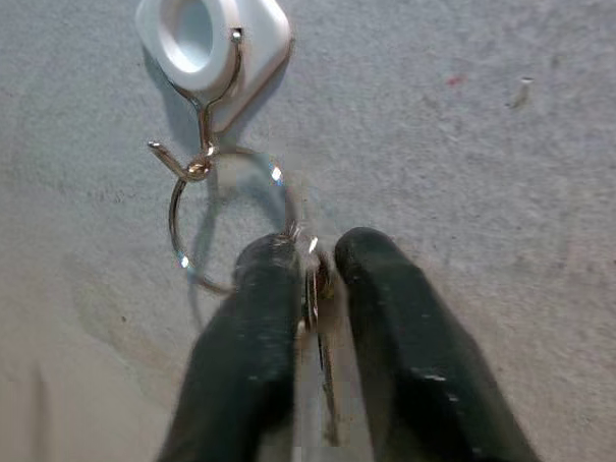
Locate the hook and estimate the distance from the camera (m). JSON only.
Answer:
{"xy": [169, 159], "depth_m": 0.118}

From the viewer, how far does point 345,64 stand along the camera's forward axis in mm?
97

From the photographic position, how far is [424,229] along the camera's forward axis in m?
0.10

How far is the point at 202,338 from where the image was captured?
0.07m

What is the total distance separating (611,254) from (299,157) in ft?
0.24

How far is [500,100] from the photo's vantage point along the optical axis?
83mm

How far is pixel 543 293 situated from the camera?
93 millimetres

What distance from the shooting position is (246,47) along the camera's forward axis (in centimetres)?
10.2

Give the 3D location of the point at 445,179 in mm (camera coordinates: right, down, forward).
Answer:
(31, -12, 94)

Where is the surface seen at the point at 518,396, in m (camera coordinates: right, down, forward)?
(0.053, 0.042, 0.106)

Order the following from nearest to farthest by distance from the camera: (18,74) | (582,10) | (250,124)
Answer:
(582,10) < (250,124) < (18,74)

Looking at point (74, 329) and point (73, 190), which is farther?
point (74, 329)

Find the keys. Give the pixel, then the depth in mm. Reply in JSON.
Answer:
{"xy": [321, 336], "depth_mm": 124}

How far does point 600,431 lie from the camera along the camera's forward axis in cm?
9.9

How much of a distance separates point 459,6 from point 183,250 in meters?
0.11

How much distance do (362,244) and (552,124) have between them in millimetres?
48

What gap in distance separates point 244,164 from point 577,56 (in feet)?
0.27

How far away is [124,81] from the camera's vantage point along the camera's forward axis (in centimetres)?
13.4

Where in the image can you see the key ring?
(231, 219)

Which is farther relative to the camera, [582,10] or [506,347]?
[506,347]
